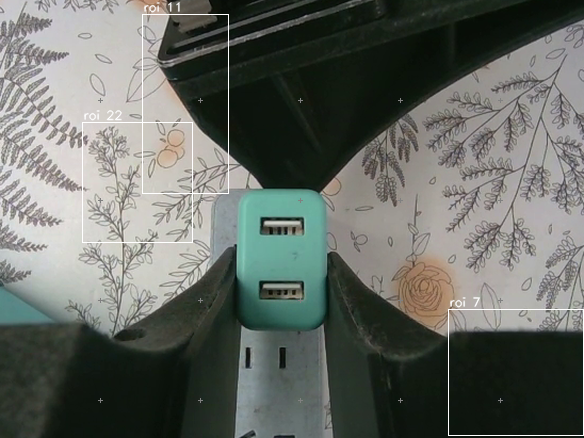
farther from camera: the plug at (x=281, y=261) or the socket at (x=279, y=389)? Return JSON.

{"estimate": "socket"}

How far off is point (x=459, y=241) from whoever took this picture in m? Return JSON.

{"estimate_m": 0.197}

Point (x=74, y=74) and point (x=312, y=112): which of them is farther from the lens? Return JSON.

{"estimate": "point (x=74, y=74)"}

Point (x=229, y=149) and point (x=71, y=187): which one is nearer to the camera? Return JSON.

{"estimate": "point (x=229, y=149)"}

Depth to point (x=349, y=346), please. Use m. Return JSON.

{"estimate_m": 0.075}

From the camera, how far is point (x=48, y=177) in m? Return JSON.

{"estimate_m": 0.191}

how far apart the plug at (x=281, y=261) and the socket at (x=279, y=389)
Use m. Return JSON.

{"estimate_m": 0.065}

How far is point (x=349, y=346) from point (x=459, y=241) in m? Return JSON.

{"estimate_m": 0.141}

